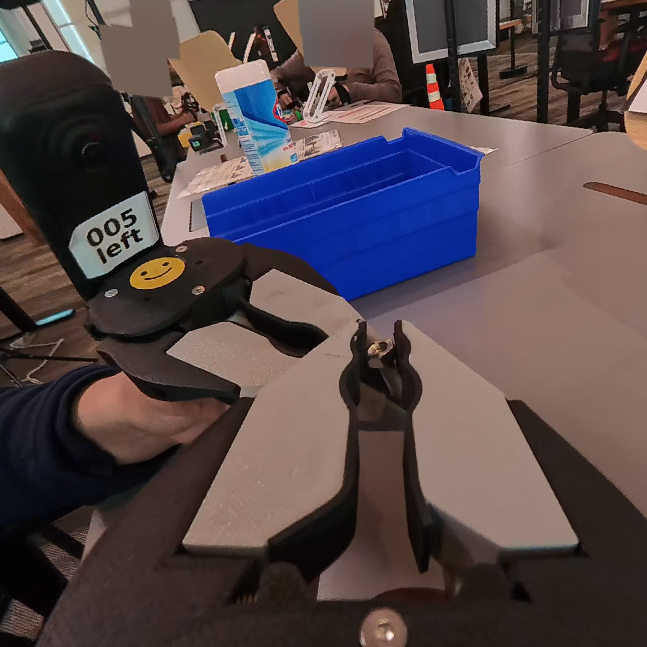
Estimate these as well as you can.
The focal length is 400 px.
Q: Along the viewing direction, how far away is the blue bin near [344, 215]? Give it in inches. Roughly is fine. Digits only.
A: 14
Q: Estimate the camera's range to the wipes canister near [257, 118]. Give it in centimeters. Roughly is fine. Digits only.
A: 69
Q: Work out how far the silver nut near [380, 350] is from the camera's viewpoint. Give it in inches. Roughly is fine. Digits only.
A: 5
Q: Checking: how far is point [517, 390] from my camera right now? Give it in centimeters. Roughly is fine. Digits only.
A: 26
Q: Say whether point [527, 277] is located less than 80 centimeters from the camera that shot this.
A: Yes.
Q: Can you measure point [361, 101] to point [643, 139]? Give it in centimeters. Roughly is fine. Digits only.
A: 153
